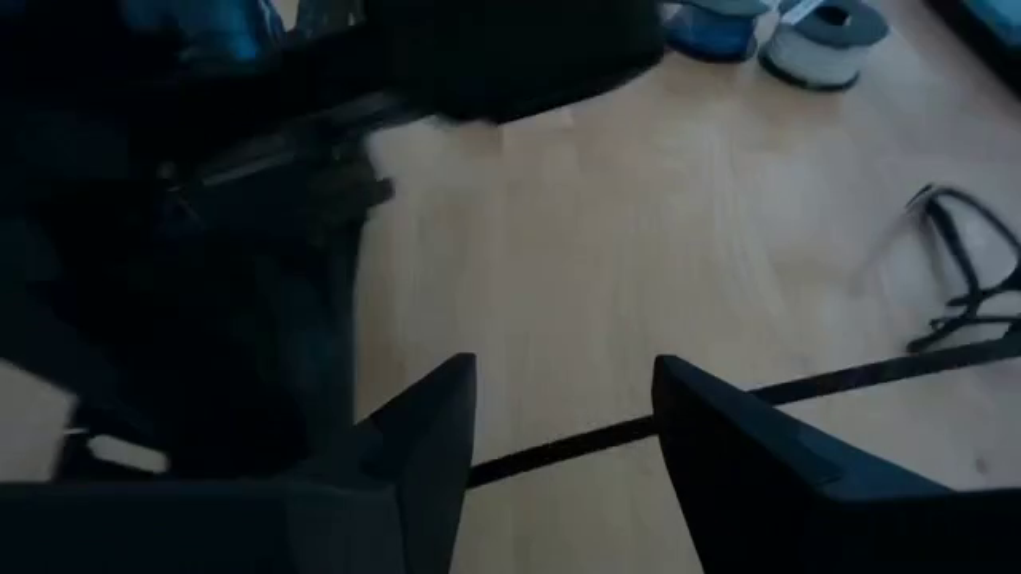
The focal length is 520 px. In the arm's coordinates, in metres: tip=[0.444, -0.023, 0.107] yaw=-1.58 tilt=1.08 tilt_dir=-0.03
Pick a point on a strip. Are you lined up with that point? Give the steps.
Strip: at (905, 367)
Spot straight below the gripper: (535, 524)
Offset right in the picture ≈ 0.162 m
Offset up in the picture ≈ 0.064 m
Picture right, in the arm's axes = (cos(yaw), sin(yaw)) = (cos(-1.58), sin(-1.58)) = (-0.009, -1.000)
Picture up, in the arm's axes = (-sin(yaw), cos(yaw)) = (1.000, -0.009)
Move = offset right × picture right + offset up × picture up = 0.162 × (-0.009, -1.000) + 0.064 × (1.000, -0.009) = (0.063, -0.163) m
Target = tip + move = (0.444, -0.023) + (0.063, -0.163) = (0.507, -0.186) m
Length of the move = √(0.063² + (-0.163)²) = 0.175 m
Lined up (within 0.02 m)? 0.175 ≥ 0.02, so no
